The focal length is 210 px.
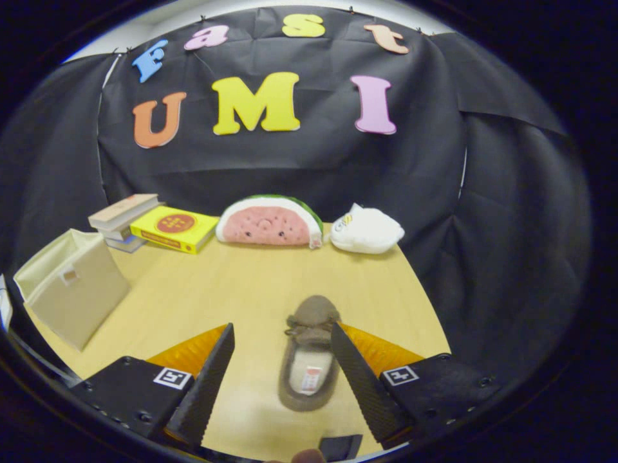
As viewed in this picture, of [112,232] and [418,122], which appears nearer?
[112,232]

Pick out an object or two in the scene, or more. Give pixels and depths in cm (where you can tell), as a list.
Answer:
- pale wooden worktop (255, 283): 43.0 cm
- brown moccasin-style shoe (310, 354)
- flat yellow box (173, 228): 53.8 cm
- watermelon-slice plush cushion (268, 222): 55.2 cm
- beige fabric storage box (72, 286)
- white plush toy (366, 230): 52.9 cm

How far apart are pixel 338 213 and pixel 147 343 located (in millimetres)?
826

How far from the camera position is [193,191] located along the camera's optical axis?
815 mm

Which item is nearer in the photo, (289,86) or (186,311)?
(186,311)

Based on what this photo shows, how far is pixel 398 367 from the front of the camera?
0.246ft

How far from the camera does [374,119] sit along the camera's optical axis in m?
0.67

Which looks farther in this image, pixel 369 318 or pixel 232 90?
pixel 232 90

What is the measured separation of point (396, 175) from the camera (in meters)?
0.78

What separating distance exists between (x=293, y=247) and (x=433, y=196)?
2.253 feet

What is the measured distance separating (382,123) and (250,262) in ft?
2.45

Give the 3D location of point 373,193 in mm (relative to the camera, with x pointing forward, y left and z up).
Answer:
(828, -270, 183)

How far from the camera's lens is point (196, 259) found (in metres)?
0.49

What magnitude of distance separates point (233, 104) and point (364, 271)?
0.84 m

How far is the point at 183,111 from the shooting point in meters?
0.64

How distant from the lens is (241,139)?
28.36 inches

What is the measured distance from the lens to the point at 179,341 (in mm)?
249

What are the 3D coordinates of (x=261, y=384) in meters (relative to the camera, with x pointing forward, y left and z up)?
(0.206, 0.058, -0.246)
